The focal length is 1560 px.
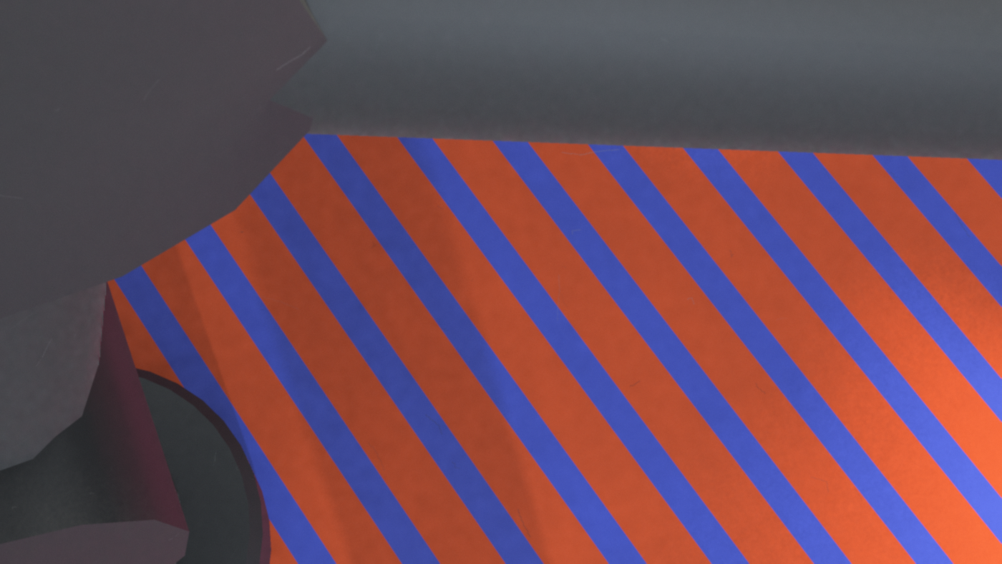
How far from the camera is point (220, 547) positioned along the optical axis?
534 mm

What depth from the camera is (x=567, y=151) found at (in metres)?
0.631

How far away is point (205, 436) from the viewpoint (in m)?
0.548

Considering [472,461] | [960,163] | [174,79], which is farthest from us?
[960,163]

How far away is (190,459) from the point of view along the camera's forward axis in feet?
1.786

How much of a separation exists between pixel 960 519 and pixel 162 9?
0.467 meters

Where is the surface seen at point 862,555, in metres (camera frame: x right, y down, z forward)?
(0.133, 0.100, 0.575)

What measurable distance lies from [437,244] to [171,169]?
399 millimetres

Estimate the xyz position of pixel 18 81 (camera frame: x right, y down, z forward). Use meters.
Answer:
(-0.056, -0.023, 0.183)

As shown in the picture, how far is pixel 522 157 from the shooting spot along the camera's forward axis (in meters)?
0.630

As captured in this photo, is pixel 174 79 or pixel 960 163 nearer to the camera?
pixel 174 79

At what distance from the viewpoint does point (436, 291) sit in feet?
1.993

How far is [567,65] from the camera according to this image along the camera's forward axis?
209mm

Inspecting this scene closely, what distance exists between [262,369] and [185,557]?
0.088m

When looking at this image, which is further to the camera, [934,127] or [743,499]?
[743,499]

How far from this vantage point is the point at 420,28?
0.201 metres

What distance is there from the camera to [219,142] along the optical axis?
0.214 m

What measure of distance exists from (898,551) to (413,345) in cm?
19.6

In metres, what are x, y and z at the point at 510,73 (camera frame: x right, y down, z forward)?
(0.001, -0.028, 0.209)

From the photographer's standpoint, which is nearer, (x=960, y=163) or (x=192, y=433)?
(x=192, y=433)

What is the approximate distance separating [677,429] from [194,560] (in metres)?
0.185

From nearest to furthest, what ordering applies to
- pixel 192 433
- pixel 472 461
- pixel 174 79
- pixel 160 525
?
pixel 174 79 → pixel 160 525 → pixel 192 433 → pixel 472 461

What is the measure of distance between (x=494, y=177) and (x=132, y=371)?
256 millimetres
